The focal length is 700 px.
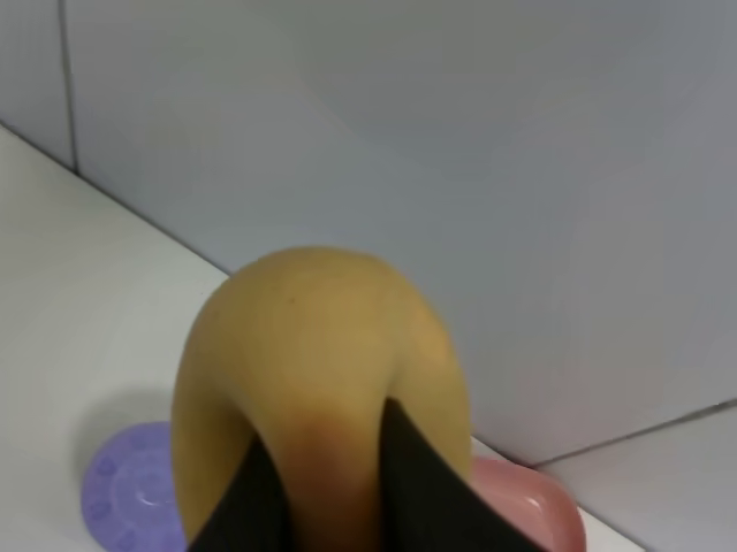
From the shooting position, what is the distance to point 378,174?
0.379m

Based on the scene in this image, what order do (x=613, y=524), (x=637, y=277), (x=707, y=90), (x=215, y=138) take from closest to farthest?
1. (x=707, y=90)
2. (x=637, y=277)
3. (x=215, y=138)
4. (x=613, y=524)

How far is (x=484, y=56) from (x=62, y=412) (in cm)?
34.1

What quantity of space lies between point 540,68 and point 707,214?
0.310 ft

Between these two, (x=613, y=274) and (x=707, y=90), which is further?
(x=613, y=274)

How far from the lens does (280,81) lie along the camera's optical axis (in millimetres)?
361

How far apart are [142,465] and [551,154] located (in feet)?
1.036

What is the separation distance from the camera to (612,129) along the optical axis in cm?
28.6

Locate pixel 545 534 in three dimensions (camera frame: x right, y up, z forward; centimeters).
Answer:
(13.2, -19.5, 53.7)

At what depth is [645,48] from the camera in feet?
0.834

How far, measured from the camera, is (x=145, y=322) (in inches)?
19.38

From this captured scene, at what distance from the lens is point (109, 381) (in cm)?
46.8

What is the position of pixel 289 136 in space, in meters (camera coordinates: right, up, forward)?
(-0.046, 0.079, 0.395)

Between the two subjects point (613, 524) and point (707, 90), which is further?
point (613, 524)

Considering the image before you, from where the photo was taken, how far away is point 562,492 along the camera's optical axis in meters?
0.549

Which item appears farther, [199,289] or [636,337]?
[199,289]

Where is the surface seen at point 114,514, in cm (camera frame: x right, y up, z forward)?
(-15.7, -14.6, 43.4)

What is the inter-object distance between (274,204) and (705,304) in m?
0.265

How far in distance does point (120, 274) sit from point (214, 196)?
8.7 centimetres

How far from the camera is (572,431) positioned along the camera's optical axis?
1.647 ft

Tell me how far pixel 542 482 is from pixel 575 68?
372mm

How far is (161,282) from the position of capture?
50.7 centimetres

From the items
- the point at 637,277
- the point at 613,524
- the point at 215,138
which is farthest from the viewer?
the point at 613,524
